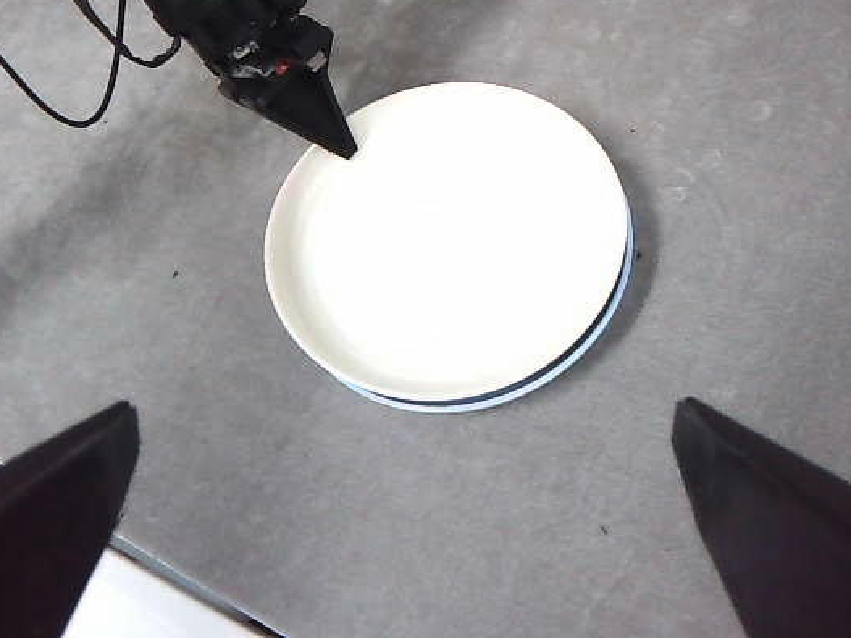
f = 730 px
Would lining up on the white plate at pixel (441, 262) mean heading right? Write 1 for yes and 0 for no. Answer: 1
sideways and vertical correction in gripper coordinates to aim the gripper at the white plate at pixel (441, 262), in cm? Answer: right: 2.1 cm, down: 9.3 cm
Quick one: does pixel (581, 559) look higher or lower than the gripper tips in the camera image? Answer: lower
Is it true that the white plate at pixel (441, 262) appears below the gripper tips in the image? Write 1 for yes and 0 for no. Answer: 0
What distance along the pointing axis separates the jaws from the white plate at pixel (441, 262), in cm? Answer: 29.7 cm
